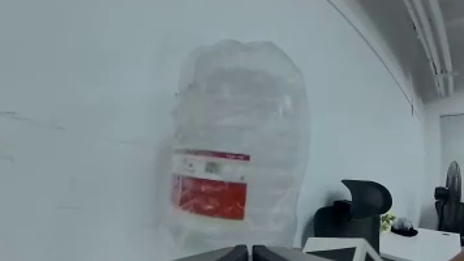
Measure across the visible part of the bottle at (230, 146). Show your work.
True size: about 23.2 cm
Endpoints: (170, 139), (308, 157)
Size in the image = sqrt((308 - 170)^2 + (157 - 139)^2) = 139 px
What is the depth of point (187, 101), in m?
0.285
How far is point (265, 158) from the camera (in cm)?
28.0
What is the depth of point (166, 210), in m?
0.420
